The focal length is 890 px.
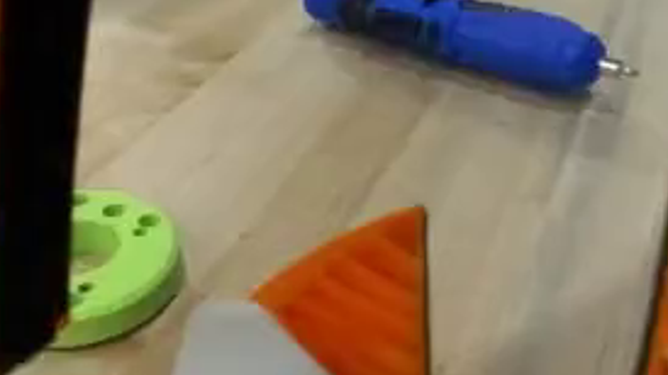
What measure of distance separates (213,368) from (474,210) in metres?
0.36

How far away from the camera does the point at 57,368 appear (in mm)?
376

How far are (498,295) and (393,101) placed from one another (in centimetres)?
17.9

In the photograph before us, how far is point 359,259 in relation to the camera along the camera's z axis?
14.0 cm

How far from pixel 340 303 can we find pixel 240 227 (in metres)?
0.32

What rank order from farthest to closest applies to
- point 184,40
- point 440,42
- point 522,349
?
point 184,40, point 440,42, point 522,349

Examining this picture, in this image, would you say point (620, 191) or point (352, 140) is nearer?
point (620, 191)

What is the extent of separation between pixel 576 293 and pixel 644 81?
0.22 m

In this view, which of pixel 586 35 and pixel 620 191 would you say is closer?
pixel 620 191

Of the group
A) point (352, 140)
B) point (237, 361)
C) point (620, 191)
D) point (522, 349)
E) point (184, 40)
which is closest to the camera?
point (237, 361)

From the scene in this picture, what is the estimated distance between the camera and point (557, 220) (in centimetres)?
45.4

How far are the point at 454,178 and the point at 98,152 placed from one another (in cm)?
19.5

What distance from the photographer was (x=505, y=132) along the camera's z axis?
0.52 metres

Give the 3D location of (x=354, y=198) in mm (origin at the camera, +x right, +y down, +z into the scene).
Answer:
(12, 6, 468)

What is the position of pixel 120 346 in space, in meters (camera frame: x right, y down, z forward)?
(-0.089, 0.067, 0.384)

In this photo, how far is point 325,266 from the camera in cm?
13.9

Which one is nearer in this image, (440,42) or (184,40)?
(440,42)

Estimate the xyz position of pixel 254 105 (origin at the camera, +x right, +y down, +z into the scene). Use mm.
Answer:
(-46, -49, 542)

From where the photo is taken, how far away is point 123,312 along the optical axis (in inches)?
14.94

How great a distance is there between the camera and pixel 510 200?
46.6 centimetres

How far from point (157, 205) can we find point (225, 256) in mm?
55

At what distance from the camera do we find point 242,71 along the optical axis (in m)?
0.57

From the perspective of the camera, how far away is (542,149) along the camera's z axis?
0.51 meters
